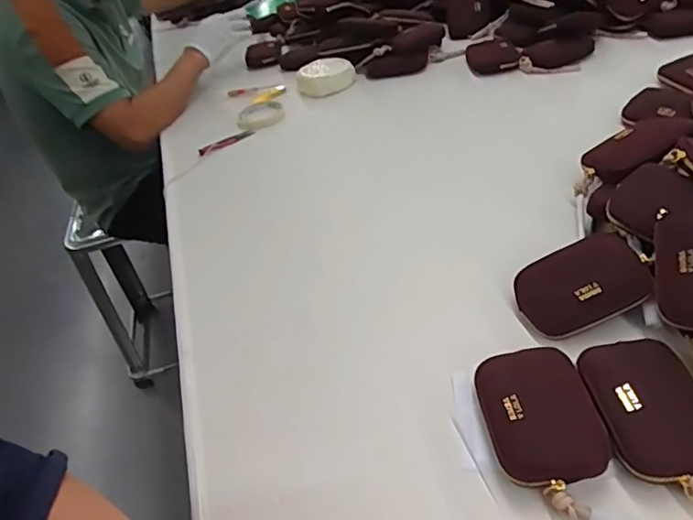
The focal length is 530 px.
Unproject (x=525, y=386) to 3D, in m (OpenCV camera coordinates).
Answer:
(0.150, 0.106, 0.446)

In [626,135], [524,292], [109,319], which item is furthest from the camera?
[109,319]

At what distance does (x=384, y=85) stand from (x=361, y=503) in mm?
823

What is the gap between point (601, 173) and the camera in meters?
0.639

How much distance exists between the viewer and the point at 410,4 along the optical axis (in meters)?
1.223

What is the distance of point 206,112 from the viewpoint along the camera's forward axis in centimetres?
110.8

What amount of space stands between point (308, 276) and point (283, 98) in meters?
0.361

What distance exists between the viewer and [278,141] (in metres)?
0.973

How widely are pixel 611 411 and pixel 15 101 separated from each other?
1260mm

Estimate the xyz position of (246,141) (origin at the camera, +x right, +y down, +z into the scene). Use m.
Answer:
(-0.179, -0.212, 0.952)

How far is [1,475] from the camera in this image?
336mm

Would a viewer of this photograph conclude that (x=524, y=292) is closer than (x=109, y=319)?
Yes

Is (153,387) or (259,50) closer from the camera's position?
(259,50)

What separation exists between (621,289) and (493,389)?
15.9 cm

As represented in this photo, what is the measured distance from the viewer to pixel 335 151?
1.023 metres

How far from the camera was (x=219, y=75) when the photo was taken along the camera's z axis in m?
1.132

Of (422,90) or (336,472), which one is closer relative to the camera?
(336,472)

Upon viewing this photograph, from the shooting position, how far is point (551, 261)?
0.542m

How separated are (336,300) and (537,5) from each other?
0.696 metres

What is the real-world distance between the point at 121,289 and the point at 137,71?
0.802 meters

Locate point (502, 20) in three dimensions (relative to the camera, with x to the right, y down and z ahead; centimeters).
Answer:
(32.4, -49.9, 110.8)

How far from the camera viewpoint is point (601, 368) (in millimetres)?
443

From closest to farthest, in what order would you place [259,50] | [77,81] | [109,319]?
[77,81] < [259,50] < [109,319]
